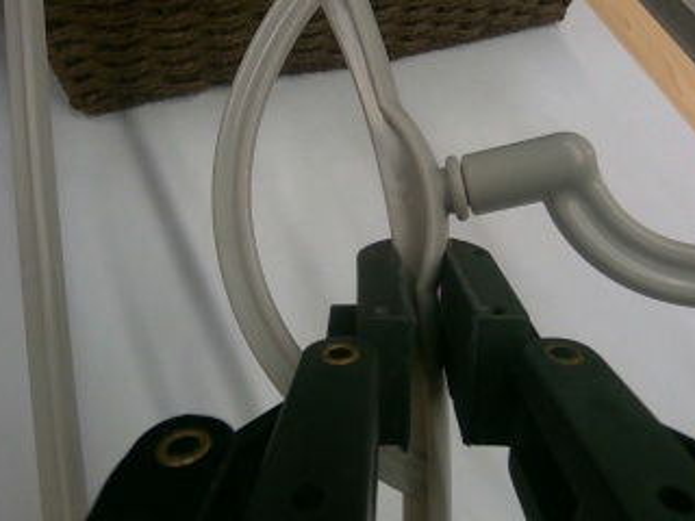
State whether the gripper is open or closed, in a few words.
Closed on an object
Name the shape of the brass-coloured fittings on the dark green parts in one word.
Round
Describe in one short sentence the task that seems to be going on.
The gripper seems to be picking up or handling a grey plastic clothes hanger.
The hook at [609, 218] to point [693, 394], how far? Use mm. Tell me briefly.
Straight-line distance, the hook at [609, 218] to point [693, 394]: 254 mm.
